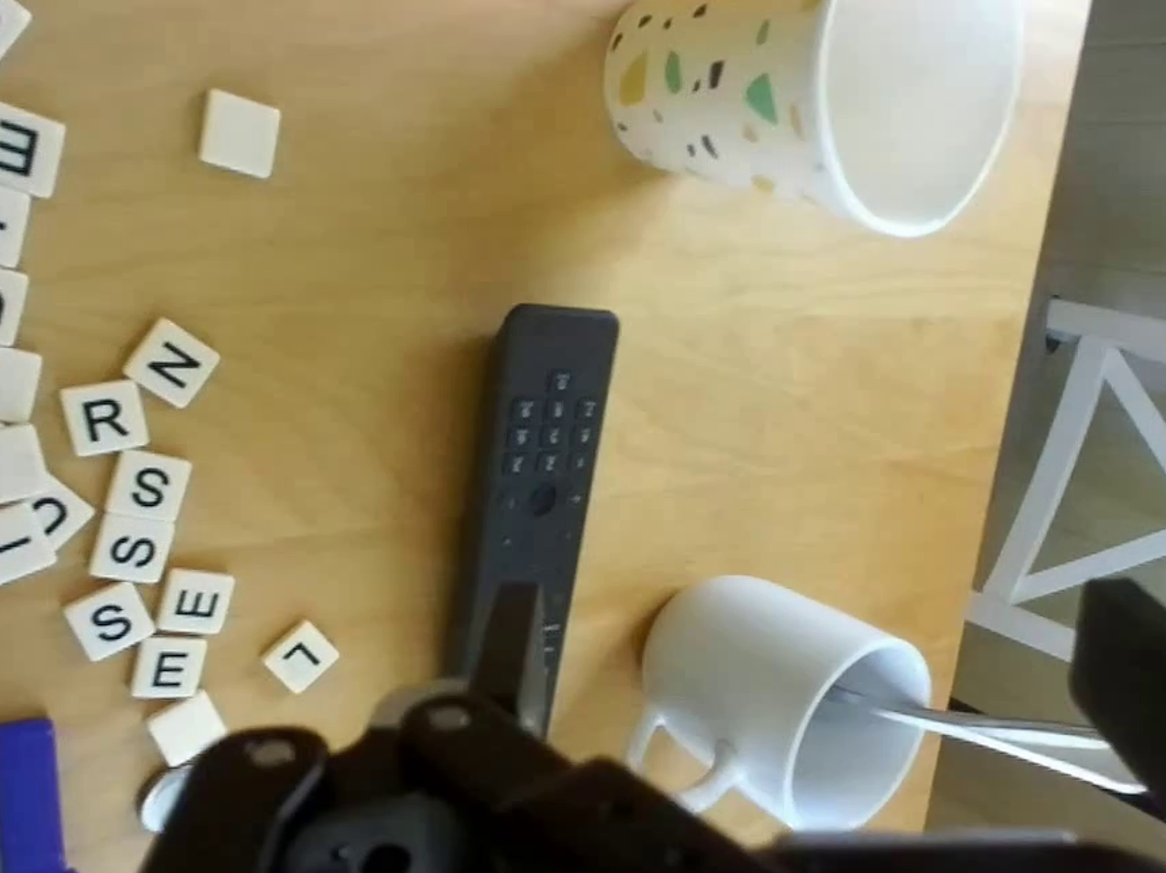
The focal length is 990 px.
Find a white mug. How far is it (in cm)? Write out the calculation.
Pixel: (756, 647)
Edge pixels: (643, 679), (922, 730)
Size in the image = √((922 - 643)² + (730 - 679)²) = 284 px
True size ≈ 11.5 cm
Distance from the camera = focal length · true size / size in the image = 990 · 11.5 / 284 = 40.1 cm
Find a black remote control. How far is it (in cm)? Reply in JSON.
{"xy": [550, 356], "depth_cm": 32.9}
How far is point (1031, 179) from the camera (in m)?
0.509
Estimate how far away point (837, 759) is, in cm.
41.5
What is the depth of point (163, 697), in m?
0.307
